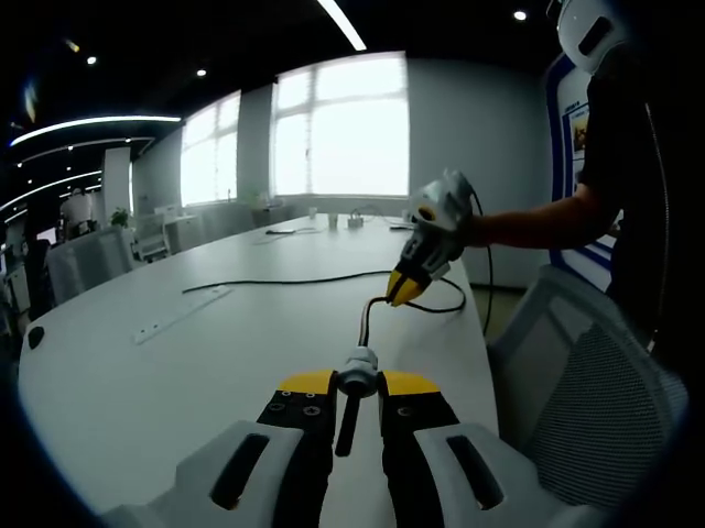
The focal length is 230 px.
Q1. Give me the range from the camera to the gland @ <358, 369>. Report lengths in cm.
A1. 11.6 centimeters.

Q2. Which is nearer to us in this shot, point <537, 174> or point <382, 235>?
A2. Point <382, 235>.

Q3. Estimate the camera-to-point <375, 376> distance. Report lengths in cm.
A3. 11.5 centimeters.

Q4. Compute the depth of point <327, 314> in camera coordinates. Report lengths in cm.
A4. 44.6 centimeters.

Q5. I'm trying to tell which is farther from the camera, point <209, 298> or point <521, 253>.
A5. Point <521, 253>.

